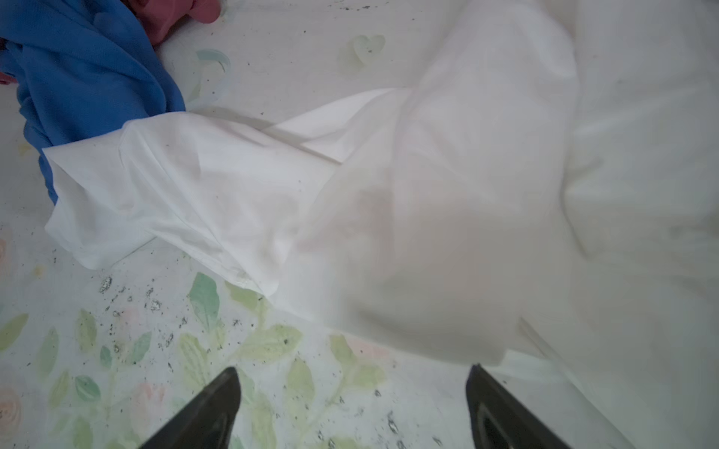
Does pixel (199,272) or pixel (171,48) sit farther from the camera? pixel (171,48)
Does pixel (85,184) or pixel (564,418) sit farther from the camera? pixel (85,184)
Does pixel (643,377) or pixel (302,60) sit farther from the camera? pixel (302,60)
